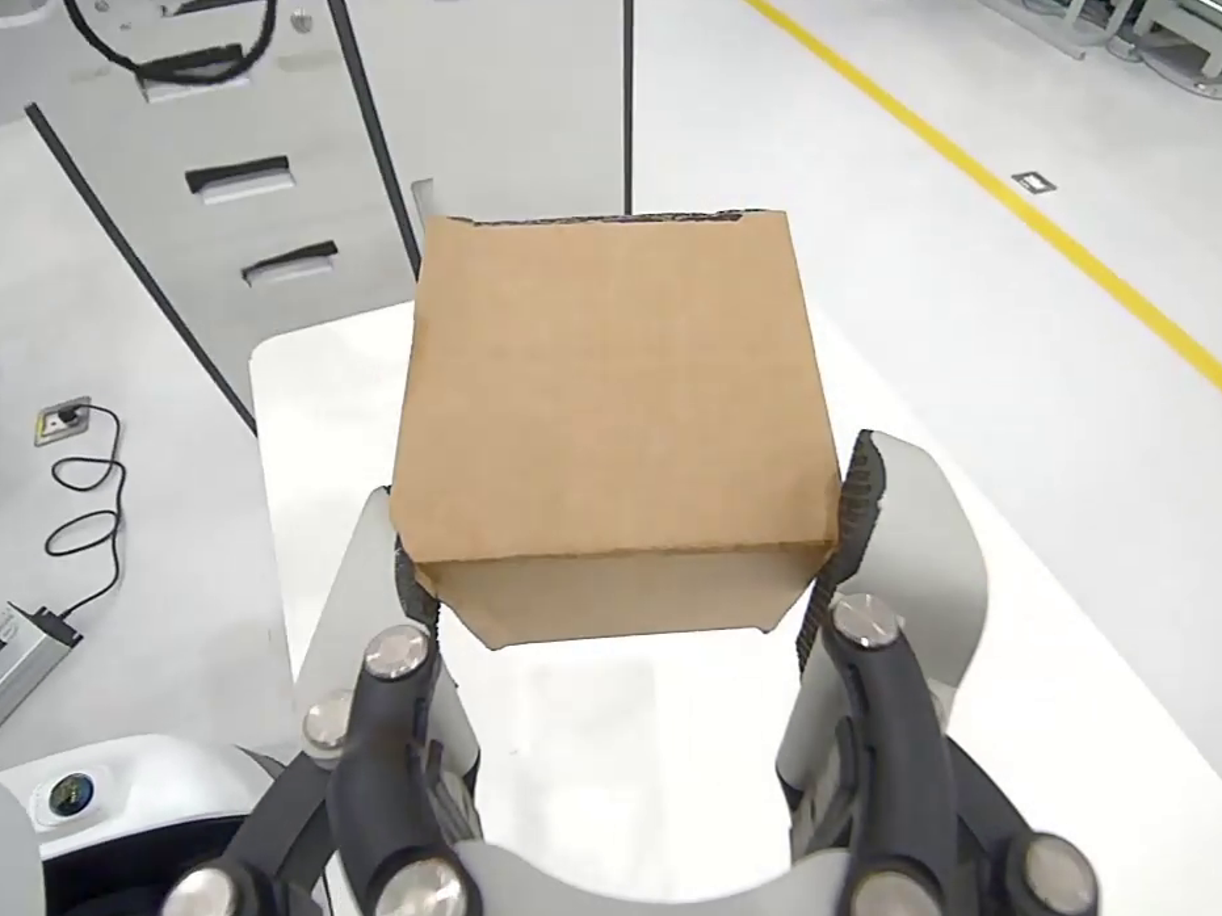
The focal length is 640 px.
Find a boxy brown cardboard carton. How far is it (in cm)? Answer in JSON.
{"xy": [620, 453], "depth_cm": 11.8}
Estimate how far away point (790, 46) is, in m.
2.68
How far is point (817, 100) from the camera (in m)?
2.41
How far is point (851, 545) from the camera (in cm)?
10.3
